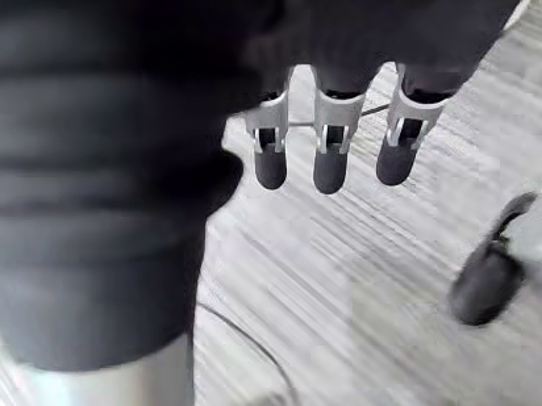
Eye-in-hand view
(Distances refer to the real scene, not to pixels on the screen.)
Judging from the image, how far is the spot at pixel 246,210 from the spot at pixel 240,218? 18 millimetres
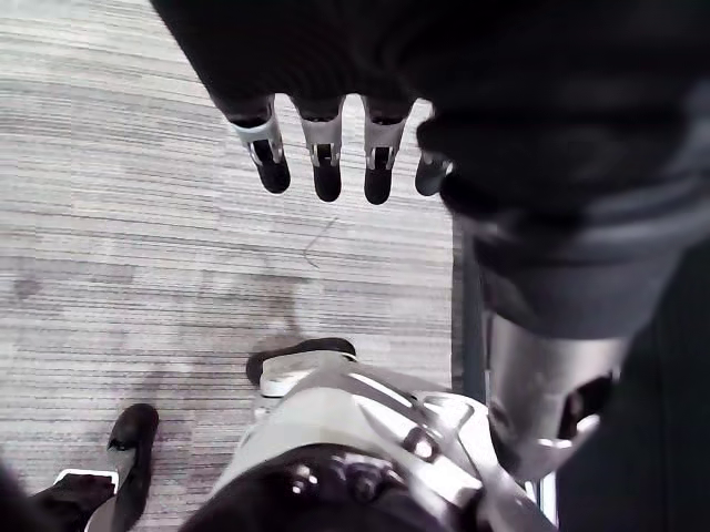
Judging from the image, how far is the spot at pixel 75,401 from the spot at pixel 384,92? 648 millimetres
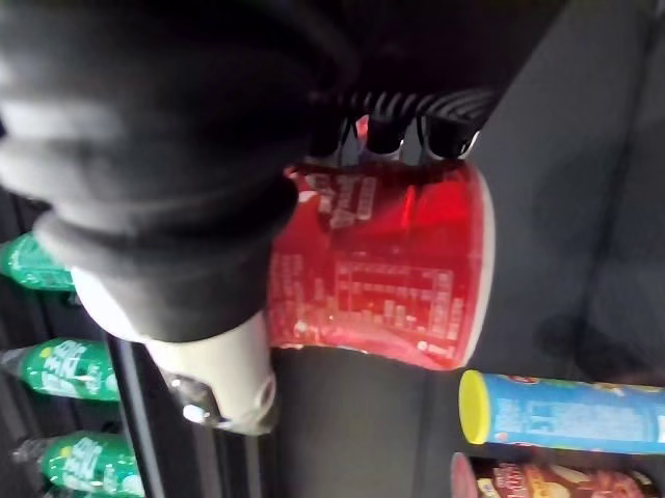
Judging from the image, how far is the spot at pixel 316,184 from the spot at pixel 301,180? 5 millimetres
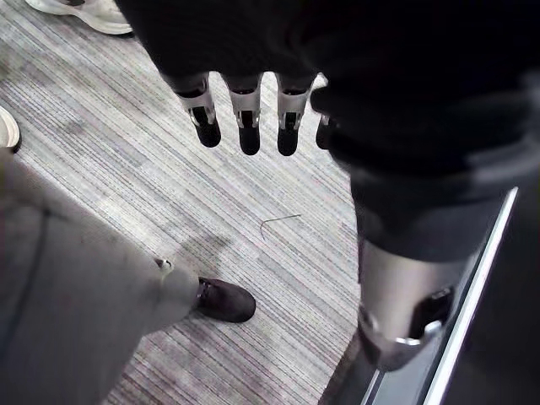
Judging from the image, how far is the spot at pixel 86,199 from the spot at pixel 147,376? 335 millimetres
